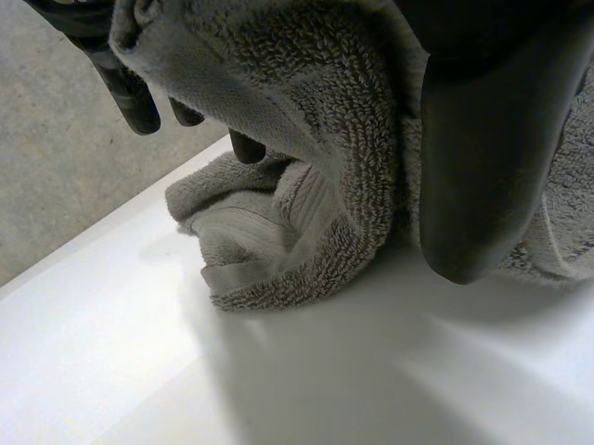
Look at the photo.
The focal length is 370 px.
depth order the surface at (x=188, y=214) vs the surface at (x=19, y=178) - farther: The surface at (x=19, y=178)
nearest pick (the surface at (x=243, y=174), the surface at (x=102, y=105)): The surface at (x=243, y=174)
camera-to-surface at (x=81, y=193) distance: 0.627 metres
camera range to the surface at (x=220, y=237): 0.252 metres
